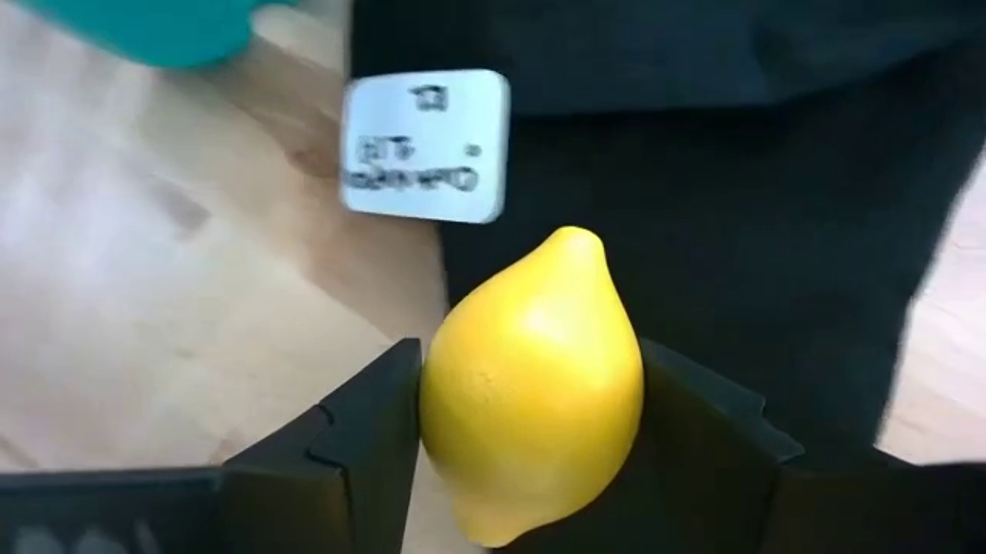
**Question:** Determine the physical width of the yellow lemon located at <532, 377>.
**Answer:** 4.4 centimetres

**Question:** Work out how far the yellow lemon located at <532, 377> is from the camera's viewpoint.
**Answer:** 8.4 centimetres

